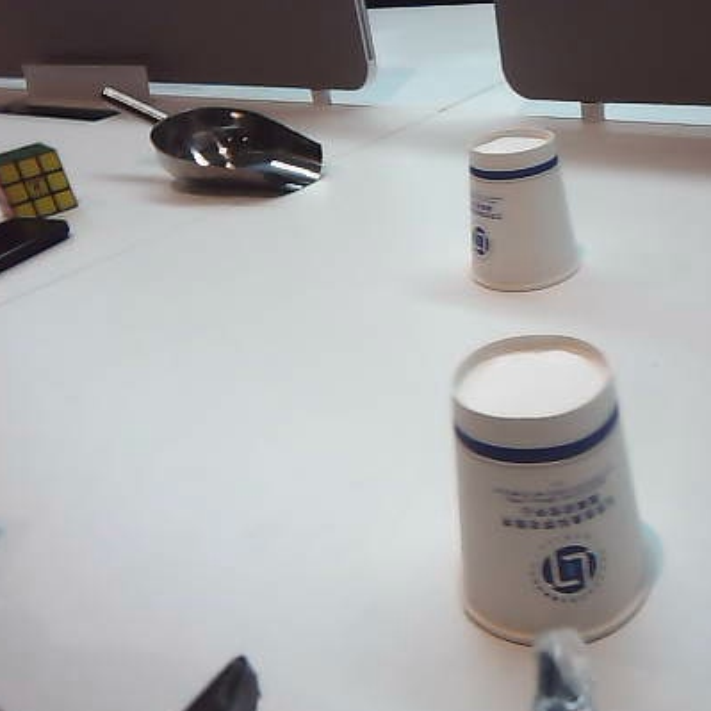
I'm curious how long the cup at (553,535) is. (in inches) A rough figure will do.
4 in.
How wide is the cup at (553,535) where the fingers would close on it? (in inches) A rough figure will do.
2 in.
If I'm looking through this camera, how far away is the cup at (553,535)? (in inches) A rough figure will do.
10 in.
